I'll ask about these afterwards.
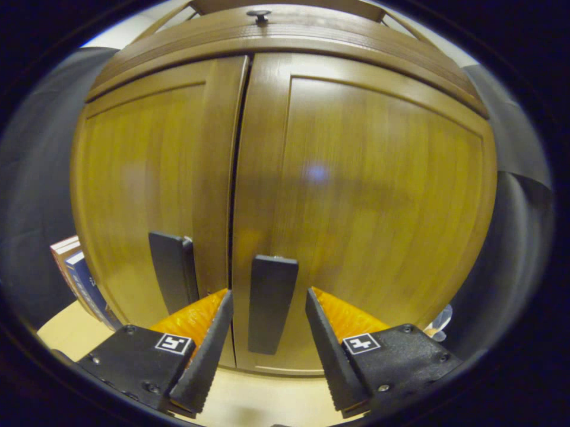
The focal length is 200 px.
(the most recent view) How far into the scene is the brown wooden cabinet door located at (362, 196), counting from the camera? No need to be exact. The camera is 134 mm from the brown wooden cabinet door located at (362, 196).
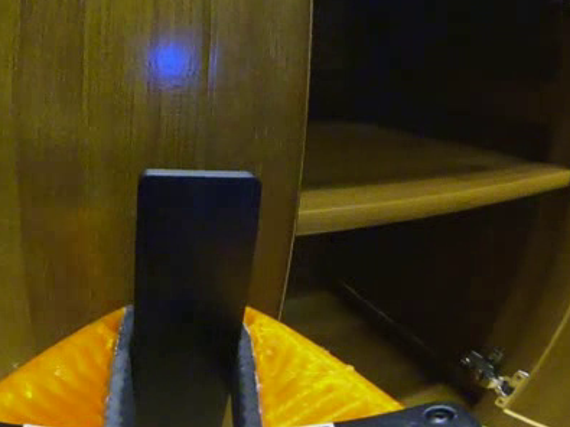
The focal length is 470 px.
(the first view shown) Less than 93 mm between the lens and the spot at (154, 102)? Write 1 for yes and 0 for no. 0
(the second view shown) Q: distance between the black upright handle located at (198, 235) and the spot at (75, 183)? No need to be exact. It's about 47 mm.
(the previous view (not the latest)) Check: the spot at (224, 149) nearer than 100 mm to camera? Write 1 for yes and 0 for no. 0
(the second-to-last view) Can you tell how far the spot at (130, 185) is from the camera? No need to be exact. The depth is 143 mm.
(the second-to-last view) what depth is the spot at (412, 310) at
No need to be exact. Its depth is about 164 mm.
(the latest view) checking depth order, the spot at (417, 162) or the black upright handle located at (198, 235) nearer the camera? The black upright handle located at (198, 235), it seems.
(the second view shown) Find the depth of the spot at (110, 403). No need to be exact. The depth is 96 mm.
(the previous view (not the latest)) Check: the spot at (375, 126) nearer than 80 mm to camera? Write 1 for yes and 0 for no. 0
